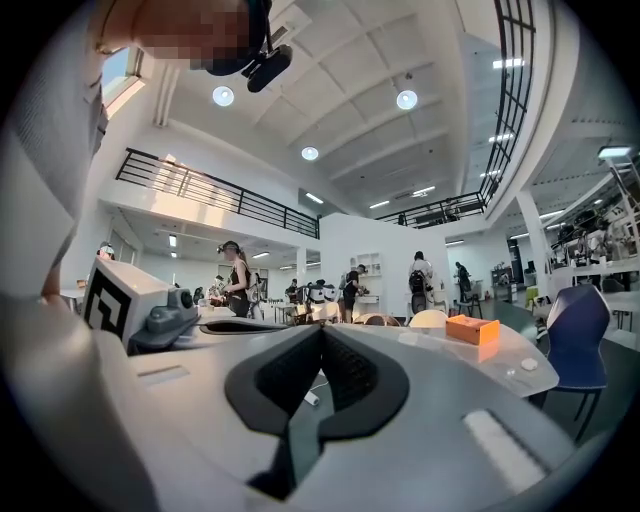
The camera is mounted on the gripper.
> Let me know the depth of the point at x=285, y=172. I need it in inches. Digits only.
196.5
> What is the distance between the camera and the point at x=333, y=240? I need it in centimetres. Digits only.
509.6
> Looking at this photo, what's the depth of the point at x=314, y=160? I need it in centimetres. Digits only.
583.0
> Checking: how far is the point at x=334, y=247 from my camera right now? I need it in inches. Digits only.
197.3
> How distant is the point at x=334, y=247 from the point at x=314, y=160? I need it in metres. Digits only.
3.895
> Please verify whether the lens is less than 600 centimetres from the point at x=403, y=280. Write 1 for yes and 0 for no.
1
